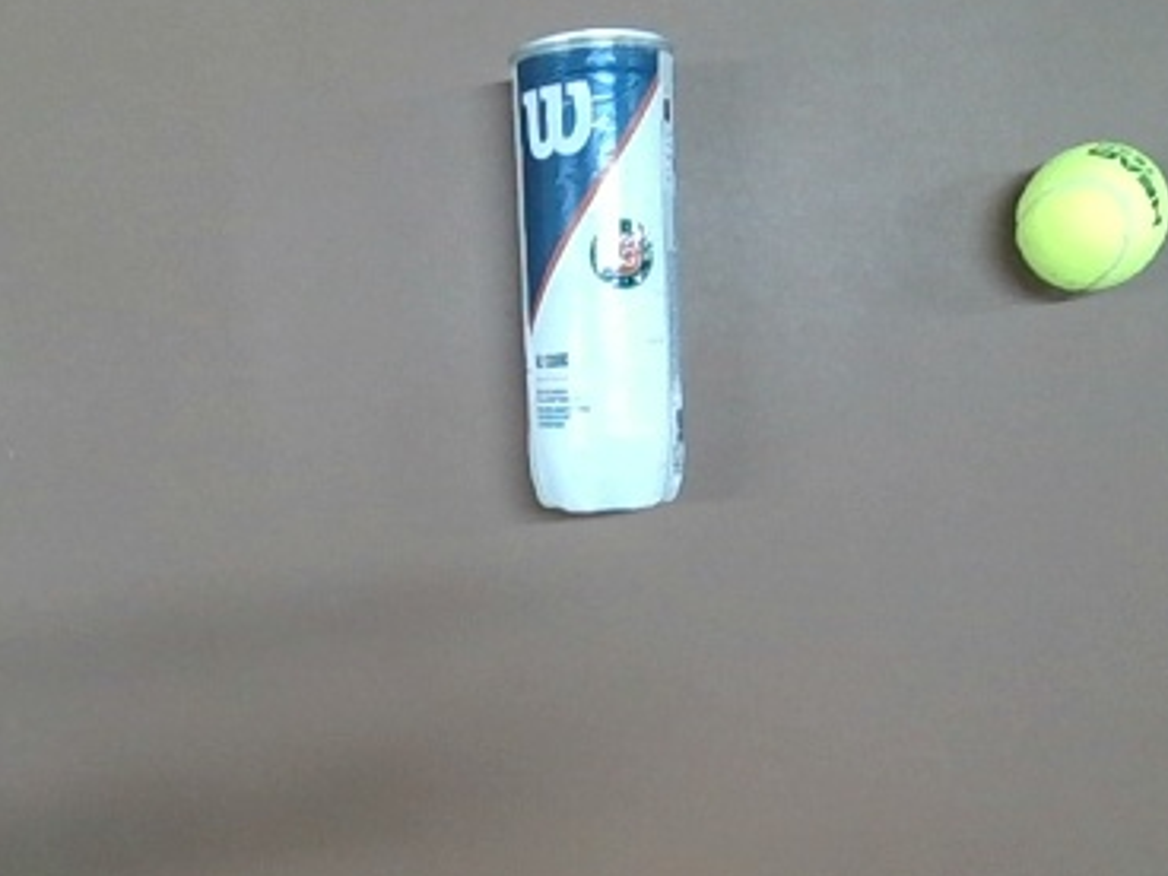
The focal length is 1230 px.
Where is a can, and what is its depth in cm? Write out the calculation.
Location: (591, 90)
Edge pixels: (590, 29), (609, 508)
Span in pixels = √((609 − 590)² + (508 − 29)²) = 479 px
Actual span ≈ 20.9 cm
Distance from the camera = focal length × actual span / span in pixels = 1230 × 20.9 / 479 = 53.7 cm
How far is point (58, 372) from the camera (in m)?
0.630
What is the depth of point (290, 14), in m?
0.595
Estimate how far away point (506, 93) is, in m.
0.602
